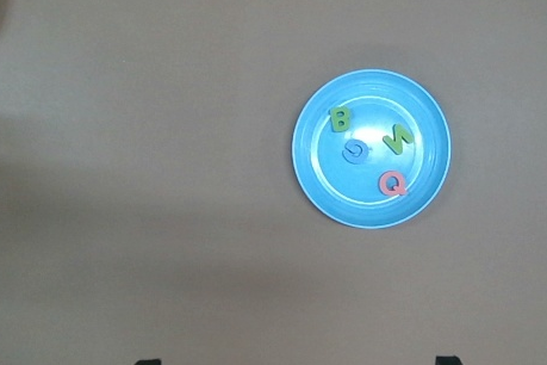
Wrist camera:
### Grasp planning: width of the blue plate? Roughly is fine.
around 198mm

